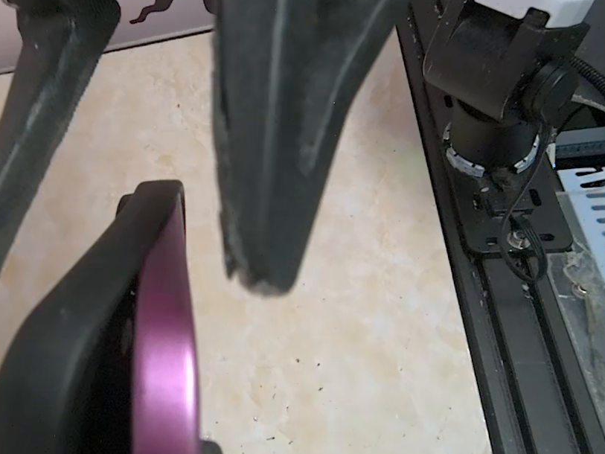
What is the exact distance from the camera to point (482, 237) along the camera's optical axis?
45.4 cm

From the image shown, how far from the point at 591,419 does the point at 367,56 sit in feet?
1.237

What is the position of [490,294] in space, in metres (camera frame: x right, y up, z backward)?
(0.133, -0.046, -0.444)

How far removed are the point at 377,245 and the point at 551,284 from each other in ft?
0.396

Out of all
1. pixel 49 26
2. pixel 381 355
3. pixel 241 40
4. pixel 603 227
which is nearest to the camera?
pixel 241 40

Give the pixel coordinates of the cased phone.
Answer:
(164, 386)

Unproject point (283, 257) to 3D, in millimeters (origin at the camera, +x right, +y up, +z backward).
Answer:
(-3, -3, -64)

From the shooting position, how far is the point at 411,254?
464 mm

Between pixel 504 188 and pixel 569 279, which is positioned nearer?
pixel 569 279

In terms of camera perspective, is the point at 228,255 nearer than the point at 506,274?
Yes

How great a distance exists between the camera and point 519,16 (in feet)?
1.204

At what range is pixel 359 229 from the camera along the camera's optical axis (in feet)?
1.573

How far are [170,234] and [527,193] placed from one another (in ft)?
1.414

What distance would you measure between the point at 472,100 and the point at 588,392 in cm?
19.6

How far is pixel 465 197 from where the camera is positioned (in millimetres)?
473

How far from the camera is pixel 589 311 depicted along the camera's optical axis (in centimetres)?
42.4

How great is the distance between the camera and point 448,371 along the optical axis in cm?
41.3

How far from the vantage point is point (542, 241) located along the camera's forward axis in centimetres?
44.9
